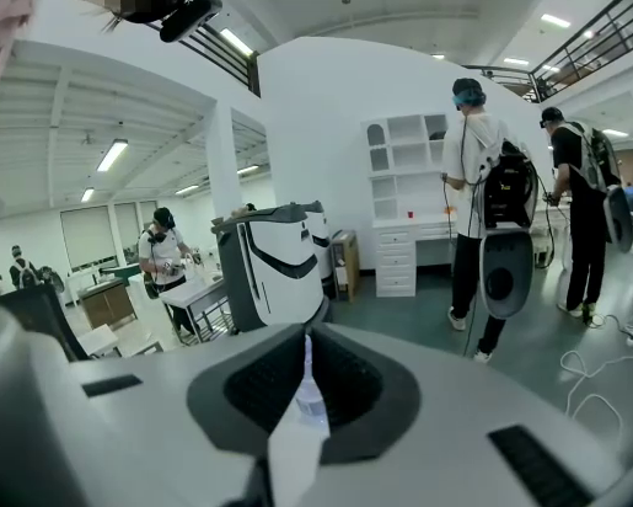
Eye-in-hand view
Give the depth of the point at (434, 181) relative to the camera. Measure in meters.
1.82
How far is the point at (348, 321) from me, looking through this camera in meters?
1.63
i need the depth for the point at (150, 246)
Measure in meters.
1.32
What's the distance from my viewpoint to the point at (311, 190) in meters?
2.35
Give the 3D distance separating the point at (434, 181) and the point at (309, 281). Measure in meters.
1.78
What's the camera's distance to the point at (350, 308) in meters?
1.82
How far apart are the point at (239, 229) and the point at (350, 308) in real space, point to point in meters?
1.29
